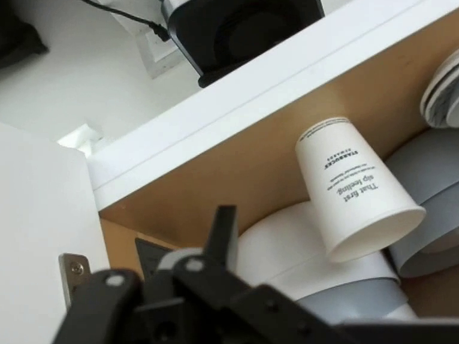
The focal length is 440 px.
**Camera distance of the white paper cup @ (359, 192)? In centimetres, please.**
32 cm

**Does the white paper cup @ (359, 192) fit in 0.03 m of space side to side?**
no

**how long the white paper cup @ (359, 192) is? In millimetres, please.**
112 mm

